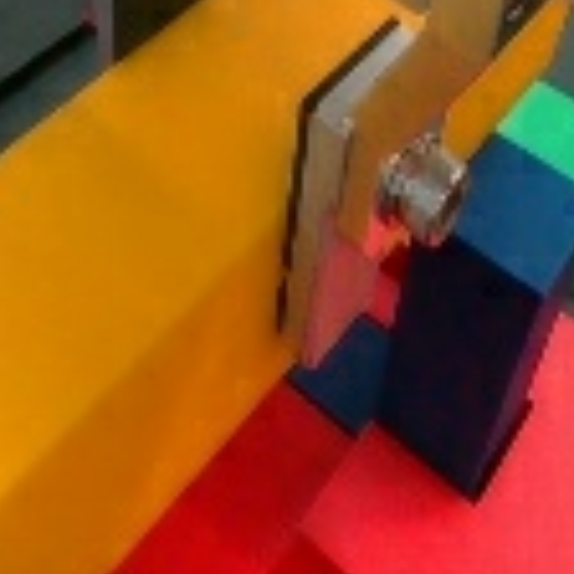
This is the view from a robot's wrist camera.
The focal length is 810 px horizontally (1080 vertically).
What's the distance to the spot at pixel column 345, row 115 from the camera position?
Roughly 10.9cm.
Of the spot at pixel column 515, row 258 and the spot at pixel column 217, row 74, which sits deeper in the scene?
The spot at pixel column 515, row 258.
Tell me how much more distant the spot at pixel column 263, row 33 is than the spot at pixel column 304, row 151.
My estimate is 3.0cm.
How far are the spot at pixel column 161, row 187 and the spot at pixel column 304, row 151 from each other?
They're about 2.2cm apart.
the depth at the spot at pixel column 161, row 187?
That's 12.1cm.
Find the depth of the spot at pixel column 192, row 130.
12.9cm.
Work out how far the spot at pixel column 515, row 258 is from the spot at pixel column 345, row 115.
Somewhere around 7.9cm.
